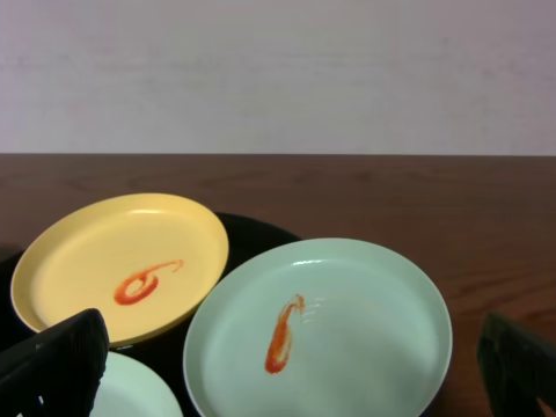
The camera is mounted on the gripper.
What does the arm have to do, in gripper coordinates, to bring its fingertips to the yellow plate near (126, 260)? left: 15.6cm, then down: 12.4cm, then forward: 23.3cm
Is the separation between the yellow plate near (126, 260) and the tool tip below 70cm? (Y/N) Y
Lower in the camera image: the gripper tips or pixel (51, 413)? pixel (51, 413)
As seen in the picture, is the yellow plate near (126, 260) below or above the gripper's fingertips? above
